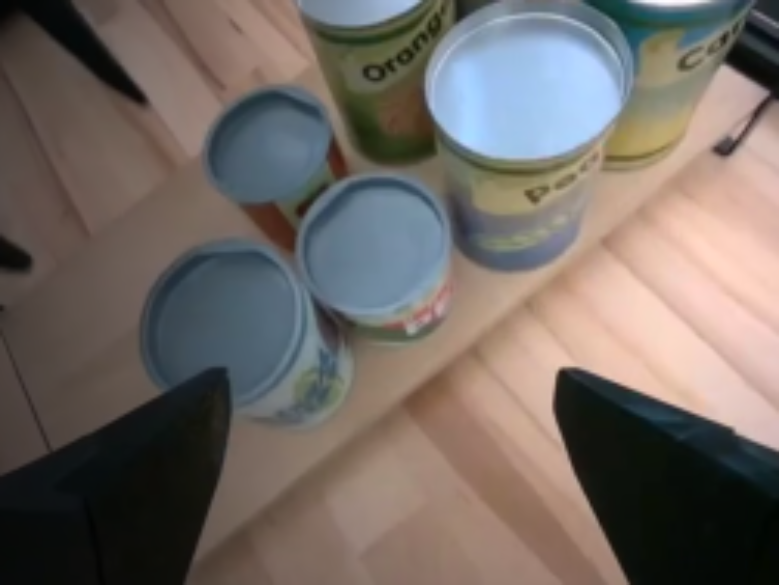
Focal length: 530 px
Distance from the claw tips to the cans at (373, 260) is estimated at 0.115 m.
